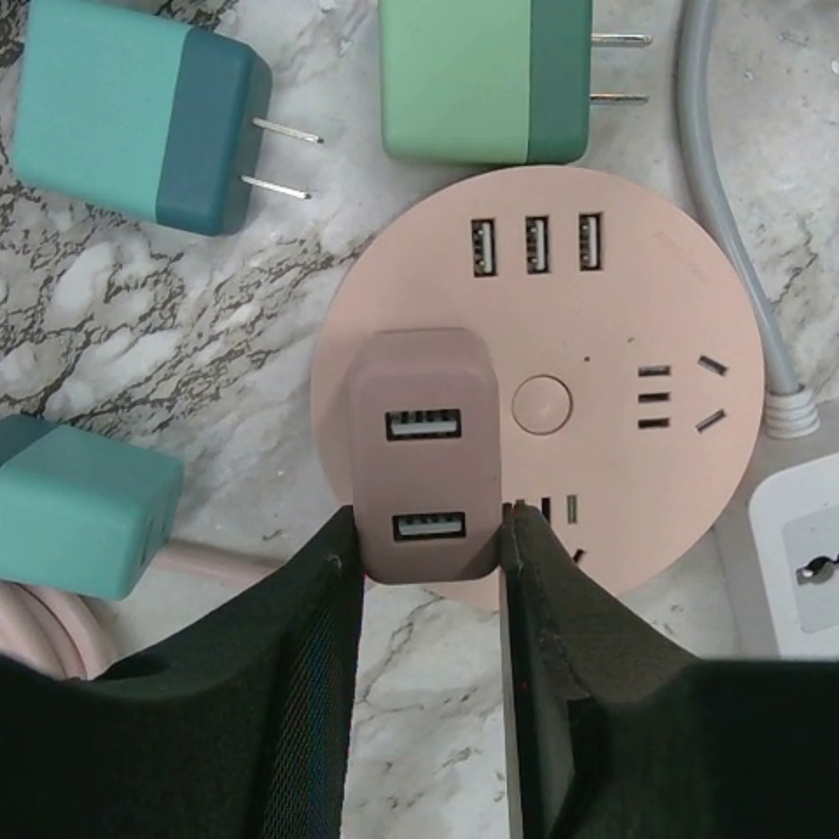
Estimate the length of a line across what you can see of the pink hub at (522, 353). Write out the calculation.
Physical size ≈ 10.1 cm
Edges: (339, 291), (758, 433)
Size in pixels = √((758 - 339)² + (433 - 291)²) = 442 px
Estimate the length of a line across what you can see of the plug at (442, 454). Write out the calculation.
Physical size ≈ 2.4 cm
Edges: (352, 459), (501, 452)
Size in pixels = √((501 - 352)² + (459 - 452)²) = 149 px
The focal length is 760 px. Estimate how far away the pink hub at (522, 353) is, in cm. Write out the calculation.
Distance = focal length · physical size / size in pixels = 760 · 10.1 / 442 = 17.4 cm
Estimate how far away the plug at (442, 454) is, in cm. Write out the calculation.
Distance = focal length · physical size / size in pixels = 760 · 2.4 / 149 = 12.2 cm
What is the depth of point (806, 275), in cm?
20.5
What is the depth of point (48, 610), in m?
0.20
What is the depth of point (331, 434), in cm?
16.8
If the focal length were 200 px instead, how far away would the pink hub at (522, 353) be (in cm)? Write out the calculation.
Distance = focal length · physical size / size in pixels = 200 · 10.1 / 442 = 4.6 cm
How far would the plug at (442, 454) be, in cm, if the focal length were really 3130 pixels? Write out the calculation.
Distance = focal length · physical size / size in pixels = 3130 · 2.4 / 149 = 50.4 cm
